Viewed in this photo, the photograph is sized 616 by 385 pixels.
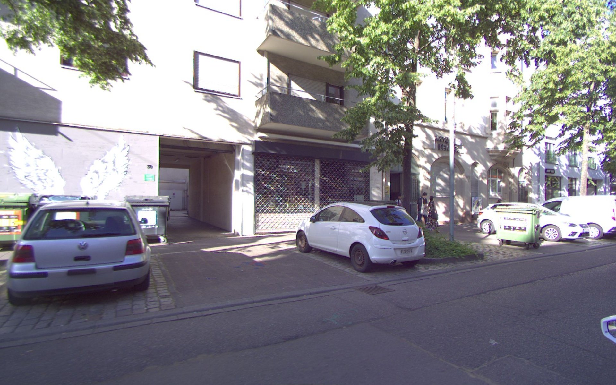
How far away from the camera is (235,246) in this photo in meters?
9.08

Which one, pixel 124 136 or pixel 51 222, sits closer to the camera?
pixel 51 222

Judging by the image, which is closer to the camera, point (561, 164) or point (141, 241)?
point (141, 241)

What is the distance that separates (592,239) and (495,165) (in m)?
10.1

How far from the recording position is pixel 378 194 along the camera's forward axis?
51.5 feet

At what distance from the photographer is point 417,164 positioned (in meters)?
17.4

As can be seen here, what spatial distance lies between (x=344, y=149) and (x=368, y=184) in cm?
230

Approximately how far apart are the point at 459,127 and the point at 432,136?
2.72 meters

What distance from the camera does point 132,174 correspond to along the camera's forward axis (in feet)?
33.8

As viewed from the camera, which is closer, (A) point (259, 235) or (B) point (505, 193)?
(A) point (259, 235)

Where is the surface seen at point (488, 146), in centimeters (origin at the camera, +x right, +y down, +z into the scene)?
(1144, -299, 2026)

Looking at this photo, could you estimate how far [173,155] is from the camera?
18239 mm

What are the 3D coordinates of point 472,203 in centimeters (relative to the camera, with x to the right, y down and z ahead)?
(1005, 51, 1960)

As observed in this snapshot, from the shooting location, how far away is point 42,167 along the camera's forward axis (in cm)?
912

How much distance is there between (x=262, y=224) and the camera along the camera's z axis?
12.6 metres

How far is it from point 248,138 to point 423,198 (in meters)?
8.47

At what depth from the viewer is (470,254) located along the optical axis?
8439mm

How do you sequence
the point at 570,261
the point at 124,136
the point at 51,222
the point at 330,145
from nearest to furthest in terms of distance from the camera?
the point at 51,222 < the point at 570,261 < the point at 124,136 < the point at 330,145

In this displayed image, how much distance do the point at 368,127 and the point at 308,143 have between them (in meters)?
3.83

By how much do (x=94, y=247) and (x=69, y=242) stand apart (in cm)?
28

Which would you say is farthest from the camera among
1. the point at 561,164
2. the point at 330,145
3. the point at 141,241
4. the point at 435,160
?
the point at 561,164

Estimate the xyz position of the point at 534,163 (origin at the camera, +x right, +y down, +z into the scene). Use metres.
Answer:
(16.84, -2.30, 23.74)

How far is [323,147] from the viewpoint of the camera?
44.6 feet
